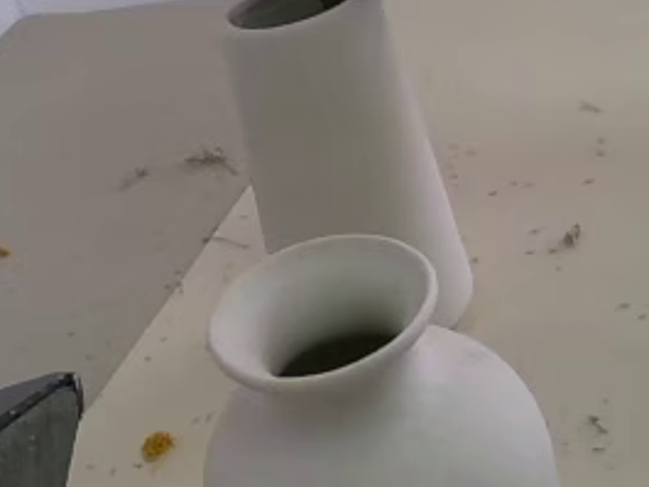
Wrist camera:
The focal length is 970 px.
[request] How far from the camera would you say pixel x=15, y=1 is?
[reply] 0.941 m
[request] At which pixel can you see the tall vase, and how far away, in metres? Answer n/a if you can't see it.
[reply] x=339, y=113, 0.336 m
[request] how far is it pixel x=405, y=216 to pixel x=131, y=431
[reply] 0.141 m
